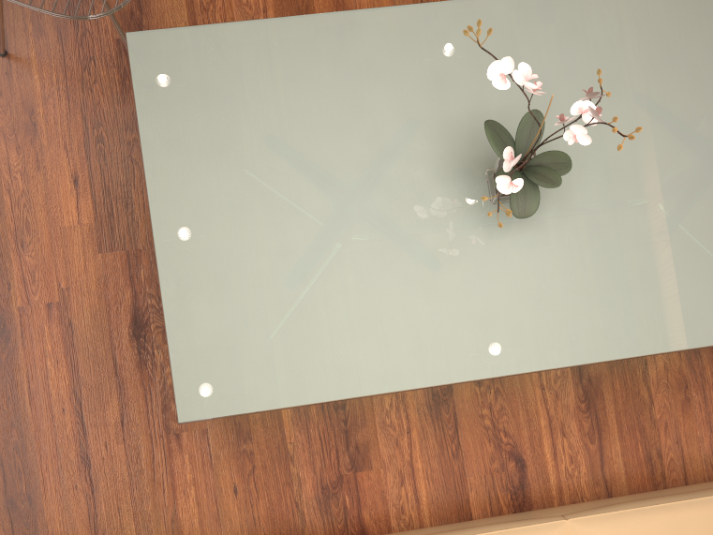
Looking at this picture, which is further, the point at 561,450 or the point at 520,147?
the point at 561,450

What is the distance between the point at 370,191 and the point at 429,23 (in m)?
0.44

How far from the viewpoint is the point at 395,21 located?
82.8 inches

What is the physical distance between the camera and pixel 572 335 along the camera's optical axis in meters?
1.99

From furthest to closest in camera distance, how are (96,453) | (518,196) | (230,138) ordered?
(96,453) > (230,138) > (518,196)

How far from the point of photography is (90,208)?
253cm

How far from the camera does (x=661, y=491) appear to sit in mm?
2280

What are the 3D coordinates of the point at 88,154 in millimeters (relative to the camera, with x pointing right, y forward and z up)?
(-805, 2561, 335)

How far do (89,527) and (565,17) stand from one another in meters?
1.90

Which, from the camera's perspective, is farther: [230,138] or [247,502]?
[247,502]

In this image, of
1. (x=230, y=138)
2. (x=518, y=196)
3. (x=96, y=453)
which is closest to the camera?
(x=518, y=196)

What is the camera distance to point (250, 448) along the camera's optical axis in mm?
2431

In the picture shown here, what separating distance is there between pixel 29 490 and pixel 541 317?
1.54 m

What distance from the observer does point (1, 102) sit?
2.57 m

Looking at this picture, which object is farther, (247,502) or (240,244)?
(247,502)

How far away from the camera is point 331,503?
242 centimetres

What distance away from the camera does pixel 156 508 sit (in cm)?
238

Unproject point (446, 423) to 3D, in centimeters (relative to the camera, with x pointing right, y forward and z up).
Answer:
(27, 249, -47)

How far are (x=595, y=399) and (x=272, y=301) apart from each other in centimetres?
115

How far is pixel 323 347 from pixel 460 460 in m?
0.77

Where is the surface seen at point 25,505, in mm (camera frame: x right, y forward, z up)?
(-962, 2354, -689)

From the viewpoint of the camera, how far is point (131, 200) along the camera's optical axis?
2.54m

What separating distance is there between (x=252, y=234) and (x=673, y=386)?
144 cm
